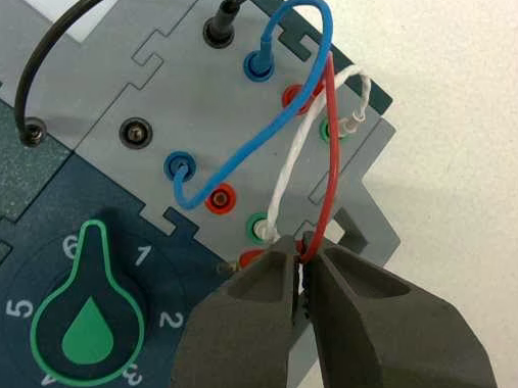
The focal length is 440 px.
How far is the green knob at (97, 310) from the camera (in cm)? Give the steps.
True span ≈ 3.7 cm
Edge pixels: (57, 289), (143, 335)
Span in pixels = √((143 − 57)² + (335 − 289)²) = 98 px
Distance = focal length × true span ÷ span in pixels = 440 × 3.7 ÷ 98 = 16.6 cm
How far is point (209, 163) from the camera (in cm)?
19.3
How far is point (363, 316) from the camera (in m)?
0.080
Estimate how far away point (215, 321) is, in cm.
7.8
